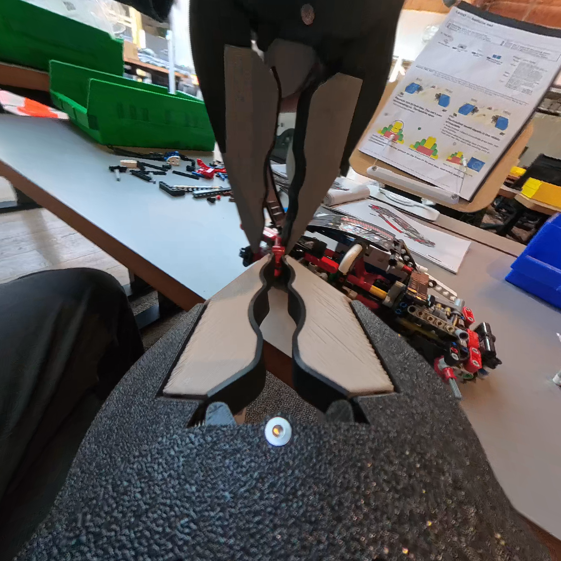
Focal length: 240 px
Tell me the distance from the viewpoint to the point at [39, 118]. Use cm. 50.2 centimeters
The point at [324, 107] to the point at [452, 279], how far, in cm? 34.7 centimeters
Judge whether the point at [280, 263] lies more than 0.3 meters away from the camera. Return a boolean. false
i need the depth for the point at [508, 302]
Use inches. 13.3 inches
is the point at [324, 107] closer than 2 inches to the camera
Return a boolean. false
